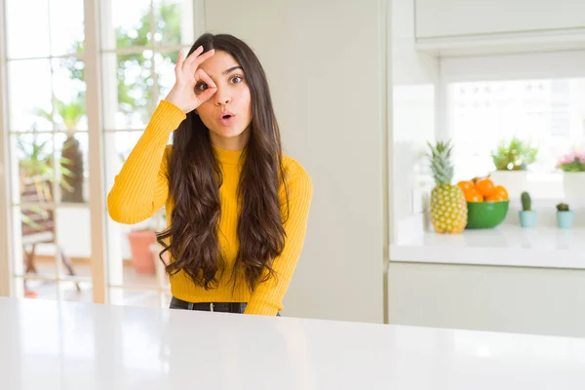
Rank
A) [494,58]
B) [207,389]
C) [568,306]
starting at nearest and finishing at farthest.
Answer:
[207,389]
[568,306]
[494,58]

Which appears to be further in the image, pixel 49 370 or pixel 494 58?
pixel 494 58

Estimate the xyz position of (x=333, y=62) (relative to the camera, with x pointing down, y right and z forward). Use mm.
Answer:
(-463, 145, 2342)

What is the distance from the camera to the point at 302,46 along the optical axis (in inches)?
93.7

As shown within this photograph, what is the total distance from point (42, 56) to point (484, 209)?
6.83 feet

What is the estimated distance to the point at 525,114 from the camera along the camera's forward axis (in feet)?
9.70

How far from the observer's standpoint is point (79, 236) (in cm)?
812

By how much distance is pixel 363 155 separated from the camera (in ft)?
7.66

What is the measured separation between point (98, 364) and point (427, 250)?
1625 millimetres

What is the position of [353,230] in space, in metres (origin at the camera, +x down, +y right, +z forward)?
(0.13, 0.22, 2.36)

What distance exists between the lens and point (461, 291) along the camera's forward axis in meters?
2.29

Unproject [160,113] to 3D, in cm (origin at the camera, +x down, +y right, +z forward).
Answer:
(-19, -31, 158)

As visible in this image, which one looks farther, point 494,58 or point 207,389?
point 494,58

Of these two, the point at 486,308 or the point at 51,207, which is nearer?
the point at 486,308

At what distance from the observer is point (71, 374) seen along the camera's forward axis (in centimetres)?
81

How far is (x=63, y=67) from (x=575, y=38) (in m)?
5.15

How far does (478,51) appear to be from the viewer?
113 inches

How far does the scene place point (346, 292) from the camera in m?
2.38

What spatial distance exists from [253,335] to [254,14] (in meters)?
1.71

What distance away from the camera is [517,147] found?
9.66 feet

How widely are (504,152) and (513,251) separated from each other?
33.5 inches

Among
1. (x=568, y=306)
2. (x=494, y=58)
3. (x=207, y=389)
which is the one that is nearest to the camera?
(x=207, y=389)

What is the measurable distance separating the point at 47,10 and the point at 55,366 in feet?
8.66
